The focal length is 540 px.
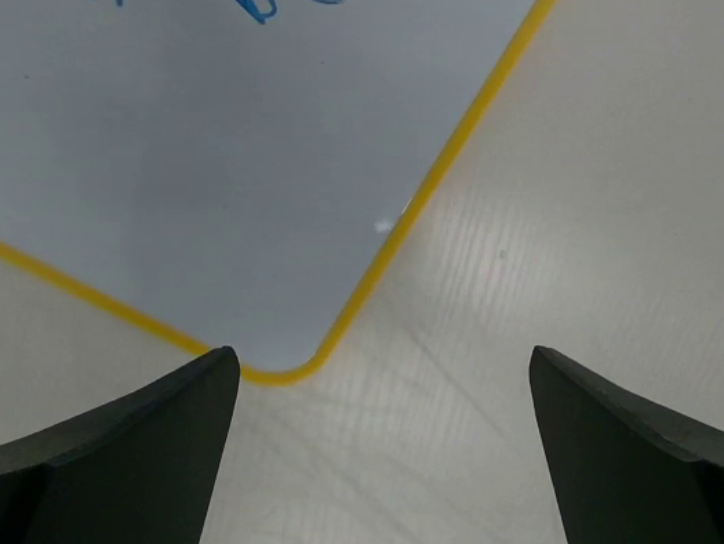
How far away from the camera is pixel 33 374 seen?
0.225 m

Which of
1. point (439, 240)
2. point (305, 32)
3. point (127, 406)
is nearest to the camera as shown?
point (127, 406)

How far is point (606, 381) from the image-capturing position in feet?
0.366

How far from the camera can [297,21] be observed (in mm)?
197

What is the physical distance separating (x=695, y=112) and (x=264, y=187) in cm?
17.4

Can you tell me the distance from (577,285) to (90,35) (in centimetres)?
20.9

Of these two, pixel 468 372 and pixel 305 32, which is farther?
pixel 468 372

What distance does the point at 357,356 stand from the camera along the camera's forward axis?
230 millimetres

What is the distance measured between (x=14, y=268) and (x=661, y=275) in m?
0.265

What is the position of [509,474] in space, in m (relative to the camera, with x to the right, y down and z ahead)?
(0.070, 0.095, 0.248)

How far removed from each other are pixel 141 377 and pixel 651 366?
0.224 m

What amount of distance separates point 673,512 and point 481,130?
164mm

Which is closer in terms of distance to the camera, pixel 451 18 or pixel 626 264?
pixel 451 18

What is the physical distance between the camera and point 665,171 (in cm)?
21.8

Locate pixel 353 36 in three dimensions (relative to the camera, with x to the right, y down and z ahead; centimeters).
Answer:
(-0.3, -8.5, 19.9)

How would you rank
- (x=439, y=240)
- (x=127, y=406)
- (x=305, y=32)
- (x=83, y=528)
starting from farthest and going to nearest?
(x=439, y=240) > (x=305, y=32) > (x=127, y=406) > (x=83, y=528)

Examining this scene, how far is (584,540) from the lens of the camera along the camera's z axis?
0.351 feet

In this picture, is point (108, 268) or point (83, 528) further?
point (108, 268)

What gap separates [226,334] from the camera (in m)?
0.223

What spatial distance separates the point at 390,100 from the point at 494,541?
210mm

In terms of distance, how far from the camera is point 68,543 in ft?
0.239

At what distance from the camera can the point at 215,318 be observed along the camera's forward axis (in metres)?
0.222

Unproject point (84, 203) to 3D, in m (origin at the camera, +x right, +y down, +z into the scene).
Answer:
(-0.104, -0.026, 0.209)
